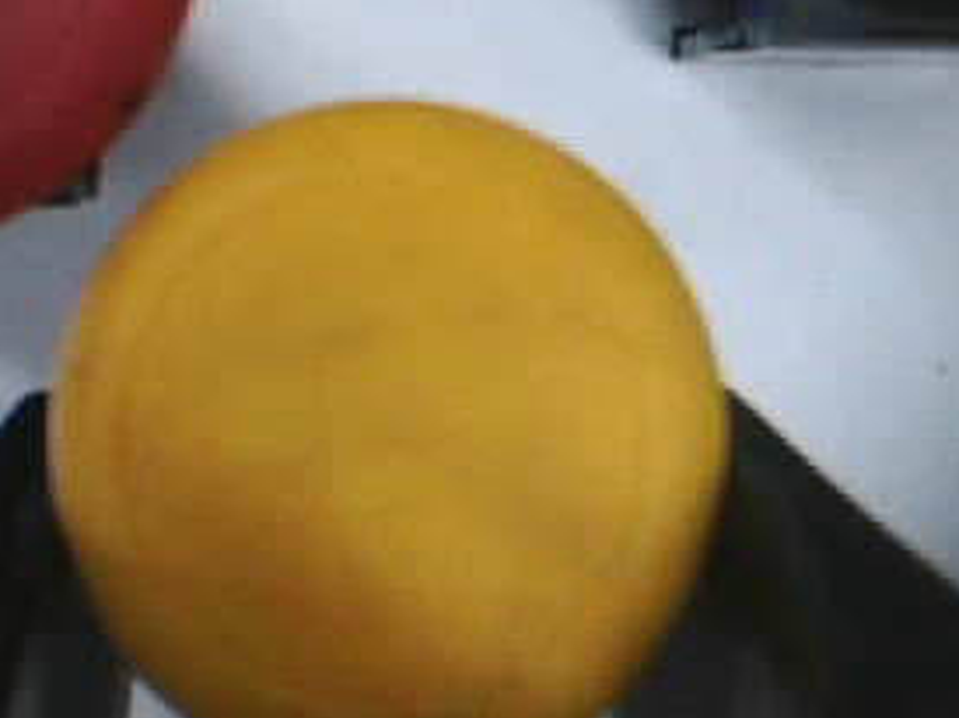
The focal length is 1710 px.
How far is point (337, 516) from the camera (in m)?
0.10
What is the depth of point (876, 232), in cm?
18.2
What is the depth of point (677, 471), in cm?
9.8
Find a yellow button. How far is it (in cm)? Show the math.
Location: (386, 415)
Endpoints: (109, 255), (668, 628)
Size in pixels = sqrt((668 - 109)^2 + (628 - 255)^2) = 672 px
Physical size ≈ 3.9 cm
Depth = focal length * physical size / size in pixels = 1710 * 3.9 / 672 = 9.9 cm
